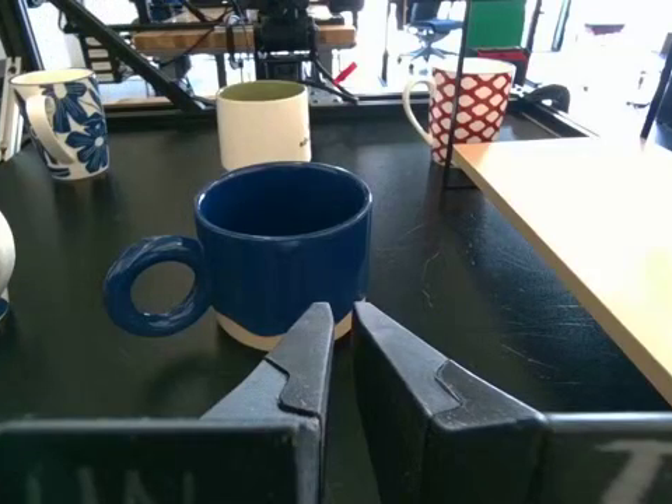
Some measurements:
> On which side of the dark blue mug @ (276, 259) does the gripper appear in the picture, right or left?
Right
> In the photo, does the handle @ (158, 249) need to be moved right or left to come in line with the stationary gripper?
Right
